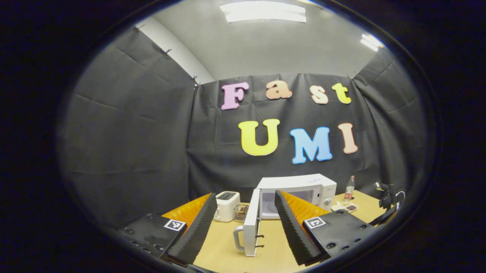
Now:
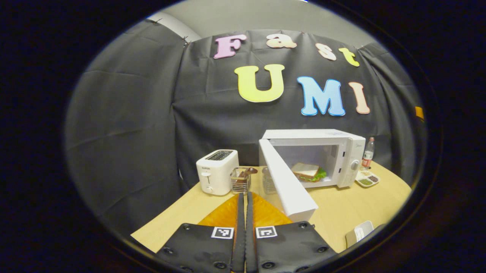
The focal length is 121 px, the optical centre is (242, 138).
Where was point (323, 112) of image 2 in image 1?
[312, 159]
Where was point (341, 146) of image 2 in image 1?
[316, 190]
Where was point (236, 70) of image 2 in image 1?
[239, 125]
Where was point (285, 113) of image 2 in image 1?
[279, 162]
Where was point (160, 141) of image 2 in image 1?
[176, 180]
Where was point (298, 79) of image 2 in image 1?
[291, 132]
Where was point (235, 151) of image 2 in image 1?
[238, 193]
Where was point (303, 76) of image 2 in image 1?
[296, 128]
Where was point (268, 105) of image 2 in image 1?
[265, 156]
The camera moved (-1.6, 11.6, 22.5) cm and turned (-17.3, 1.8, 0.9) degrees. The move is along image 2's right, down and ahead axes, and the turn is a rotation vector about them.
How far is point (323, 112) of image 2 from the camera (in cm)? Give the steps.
Match in image 1: (312, 159)
Lens distortion: too large to triangulate
Depth ~ 69.1 cm
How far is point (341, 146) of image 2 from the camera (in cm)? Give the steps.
Match in image 1: (316, 190)
Lens distortion: too large to triangulate
Depth ~ 35.8 cm
